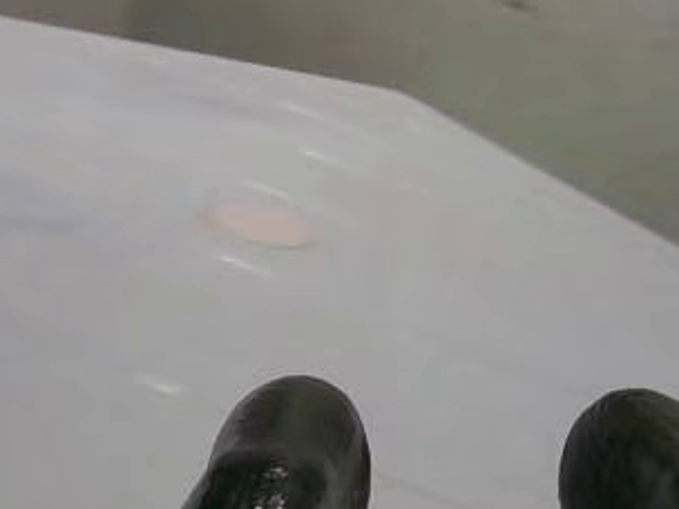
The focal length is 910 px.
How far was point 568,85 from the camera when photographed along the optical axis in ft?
3.384

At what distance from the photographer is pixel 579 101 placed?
102.1 cm

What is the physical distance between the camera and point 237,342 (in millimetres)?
319

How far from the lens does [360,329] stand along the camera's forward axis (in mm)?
360

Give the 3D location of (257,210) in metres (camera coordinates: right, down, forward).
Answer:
(-0.039, -0.021, 0.462)

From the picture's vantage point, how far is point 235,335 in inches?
12.75

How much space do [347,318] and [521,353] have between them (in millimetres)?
79

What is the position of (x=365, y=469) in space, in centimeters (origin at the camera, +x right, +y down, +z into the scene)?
(0.3, 2.3, 9.5)

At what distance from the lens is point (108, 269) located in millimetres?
348

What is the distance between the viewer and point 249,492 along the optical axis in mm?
70

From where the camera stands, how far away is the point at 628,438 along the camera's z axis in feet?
0.281

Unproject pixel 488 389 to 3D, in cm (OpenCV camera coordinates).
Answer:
(5.7, 5.2, 34.0)

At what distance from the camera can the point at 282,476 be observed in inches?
2.86

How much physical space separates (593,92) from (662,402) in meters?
0.971
